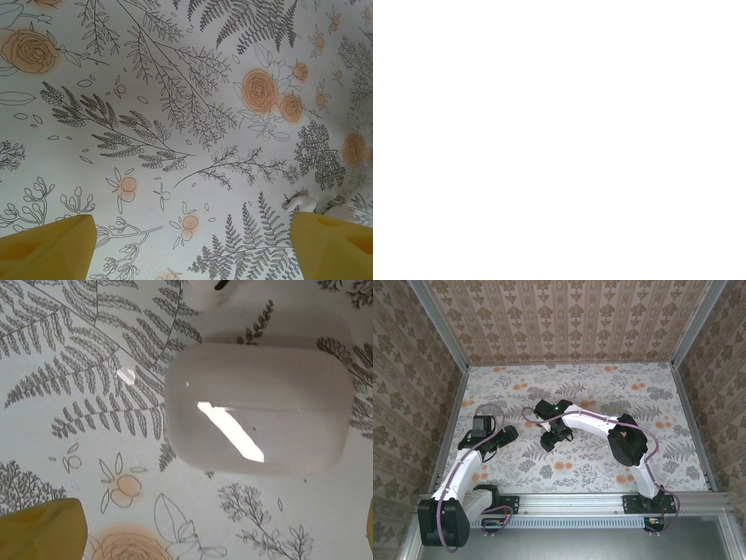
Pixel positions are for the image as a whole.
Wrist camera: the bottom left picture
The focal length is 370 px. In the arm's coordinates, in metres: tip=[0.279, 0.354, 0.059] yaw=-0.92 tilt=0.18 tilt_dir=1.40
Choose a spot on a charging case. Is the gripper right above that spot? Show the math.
Charging case: pixel (257, 407)
Going straight down, the gripper lands at: (235, 460)
Offset right in the image ≈ 0.007 m
Offset up in the image ≈ 0.020 m
Image right, in the arm's axes = (cos(yaw), sin(yaw)) = (cos(-0.92), sin(-0.92)) = (0.606, -0.796)
Image up, in the arm's axes = (-sin(yaw), cos(yaw)) = (0.796, 0.606)
Move = offset right × image right + offset up × image up = 0.007 × (0.606, -0.796) + 0.020 × (0.796, 0.606) = (0.020, 0.007) m
Goal = tip + move = (0.279, 0.354) + (0.020, 0.007) = (0.299, 0.361) m
Distance to move = √(0.020² + 0.007²) = 0.021 m
Lined up (within 0.02 m)? 0.021 ≥ 0.02, so no
